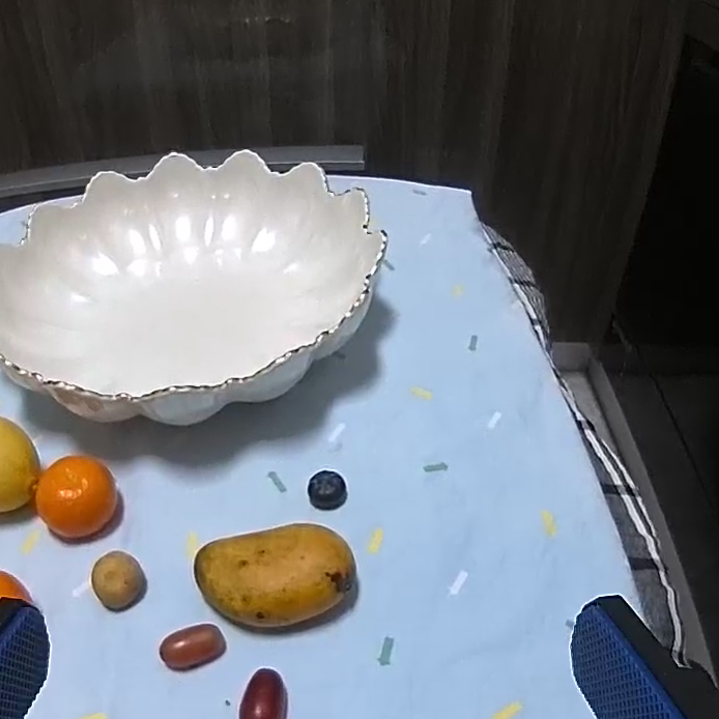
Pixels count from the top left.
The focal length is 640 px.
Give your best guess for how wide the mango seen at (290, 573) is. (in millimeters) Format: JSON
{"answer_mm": 46}

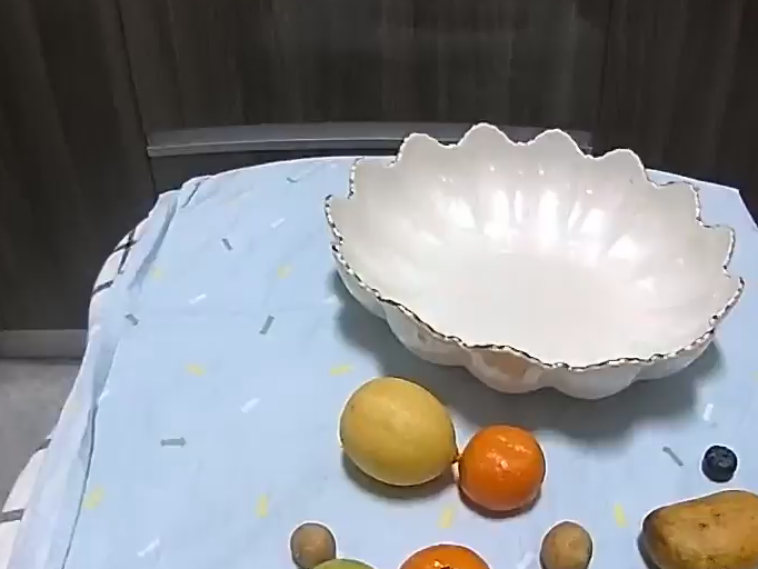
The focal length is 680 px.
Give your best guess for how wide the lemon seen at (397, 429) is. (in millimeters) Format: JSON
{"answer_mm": 61}

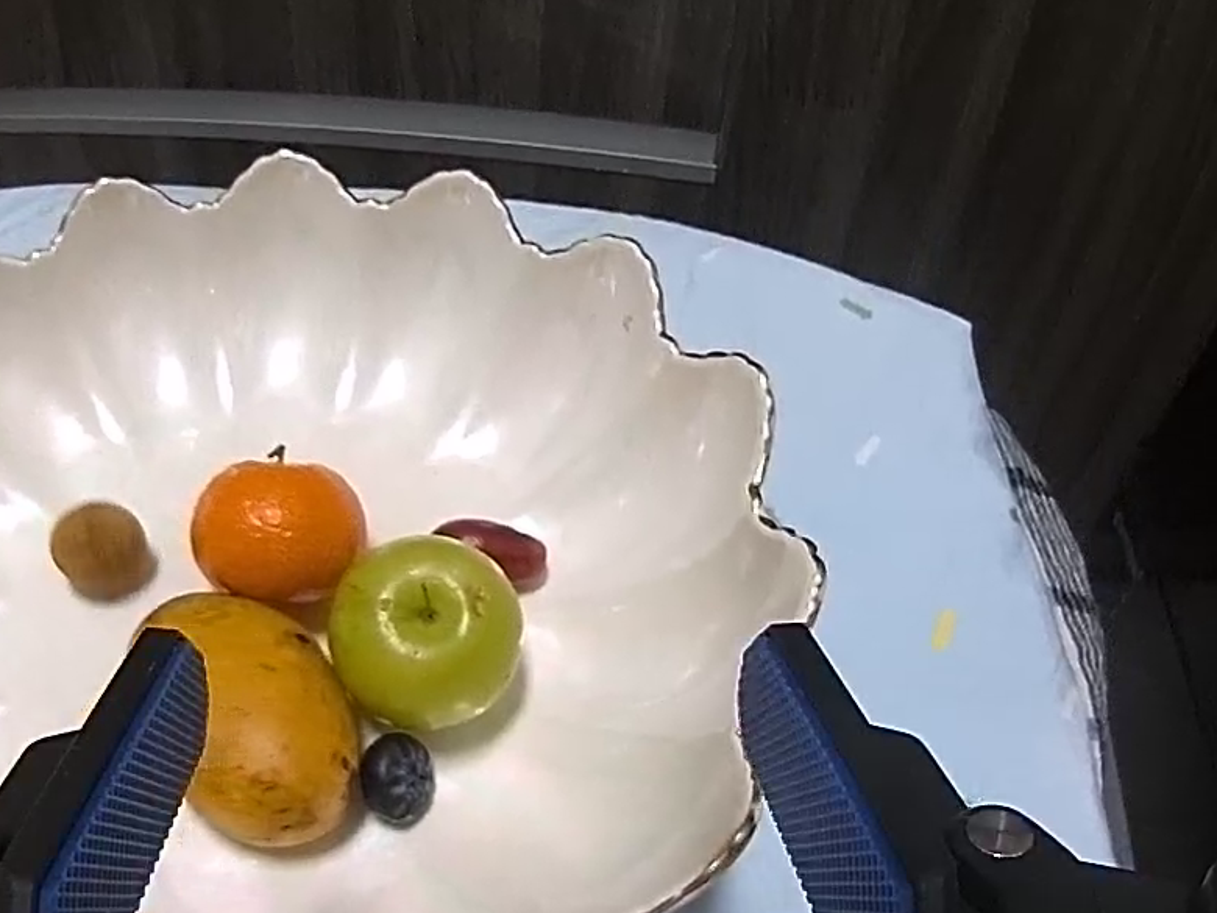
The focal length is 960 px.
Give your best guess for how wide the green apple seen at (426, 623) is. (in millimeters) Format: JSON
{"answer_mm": 46}

